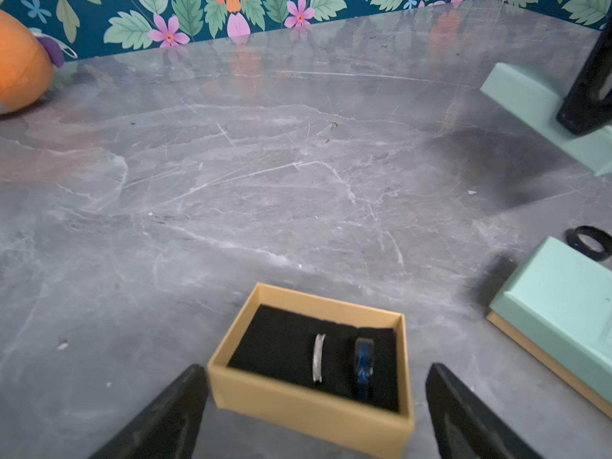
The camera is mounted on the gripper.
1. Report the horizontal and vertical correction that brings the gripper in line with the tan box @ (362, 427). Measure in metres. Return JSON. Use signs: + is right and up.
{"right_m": 0.016, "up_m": -0.024}
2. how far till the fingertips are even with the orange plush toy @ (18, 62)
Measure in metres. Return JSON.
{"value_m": 0.255}
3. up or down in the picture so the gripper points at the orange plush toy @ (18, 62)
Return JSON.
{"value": "up"}
